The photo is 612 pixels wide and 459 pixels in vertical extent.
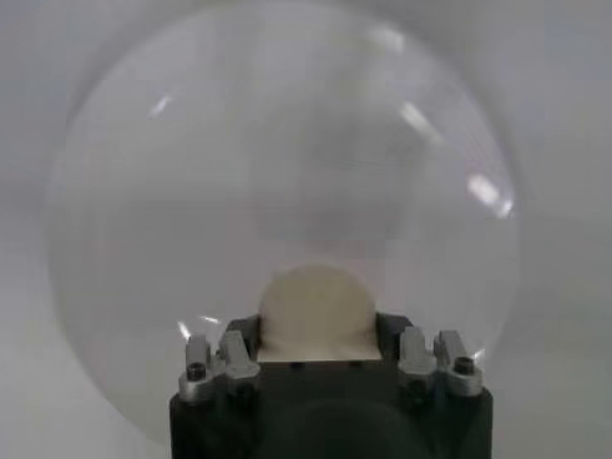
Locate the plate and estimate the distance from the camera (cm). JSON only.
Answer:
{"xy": [282, 175], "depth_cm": 29.4}

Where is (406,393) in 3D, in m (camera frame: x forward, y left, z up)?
(0.151, -0.038, -0.061)

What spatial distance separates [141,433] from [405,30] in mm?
349

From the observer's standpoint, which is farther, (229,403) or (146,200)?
(146,200)

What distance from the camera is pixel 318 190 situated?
0.295 metres

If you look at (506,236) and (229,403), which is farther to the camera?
(506,236)

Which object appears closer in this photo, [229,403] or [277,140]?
[229,403]

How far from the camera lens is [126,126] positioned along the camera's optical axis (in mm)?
277

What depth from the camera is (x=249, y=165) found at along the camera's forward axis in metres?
0.293

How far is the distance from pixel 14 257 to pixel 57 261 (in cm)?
4.9

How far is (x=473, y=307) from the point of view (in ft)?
0.950

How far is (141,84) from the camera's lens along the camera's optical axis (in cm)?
27.4

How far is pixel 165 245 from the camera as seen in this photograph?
0.287 m

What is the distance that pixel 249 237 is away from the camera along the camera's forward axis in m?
0.293

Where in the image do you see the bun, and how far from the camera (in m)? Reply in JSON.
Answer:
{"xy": [317, 309], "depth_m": 0.221}

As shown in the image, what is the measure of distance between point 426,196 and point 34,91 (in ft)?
0.950

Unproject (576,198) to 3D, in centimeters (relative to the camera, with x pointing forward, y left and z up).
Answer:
(30.7, -20.4, 2.3)

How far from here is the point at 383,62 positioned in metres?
0.283

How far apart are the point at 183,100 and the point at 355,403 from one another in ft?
0.753
